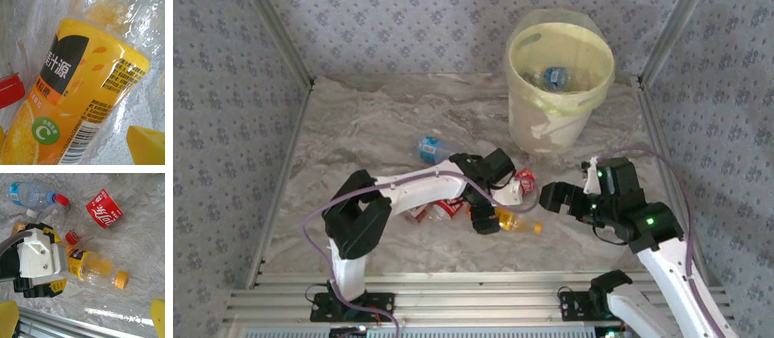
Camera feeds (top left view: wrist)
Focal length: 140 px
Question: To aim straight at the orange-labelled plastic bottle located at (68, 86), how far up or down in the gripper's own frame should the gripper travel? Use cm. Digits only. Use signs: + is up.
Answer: 4.1

